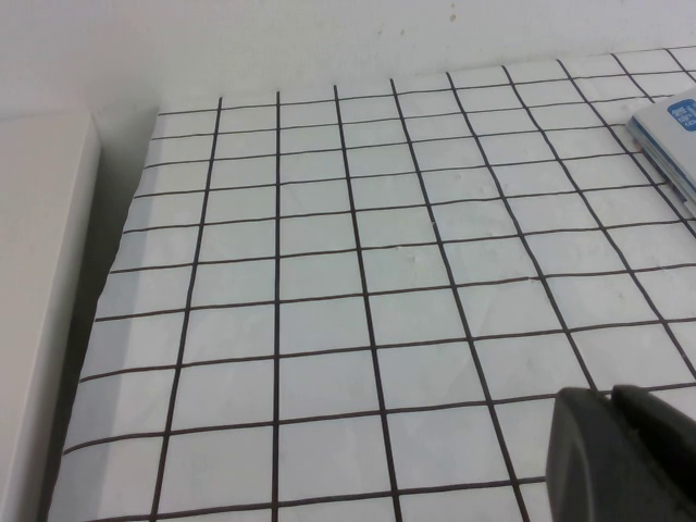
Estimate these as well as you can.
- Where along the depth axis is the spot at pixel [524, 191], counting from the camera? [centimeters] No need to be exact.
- Its depth is about 43cm.
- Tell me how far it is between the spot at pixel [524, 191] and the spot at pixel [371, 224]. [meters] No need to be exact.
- roughly 0.10m
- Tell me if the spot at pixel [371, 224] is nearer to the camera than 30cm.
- no
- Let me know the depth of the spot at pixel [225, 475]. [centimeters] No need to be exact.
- I'd estimate 28cm.
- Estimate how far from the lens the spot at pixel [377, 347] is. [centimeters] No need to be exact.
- Around 33cm.
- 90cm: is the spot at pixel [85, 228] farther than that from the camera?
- no
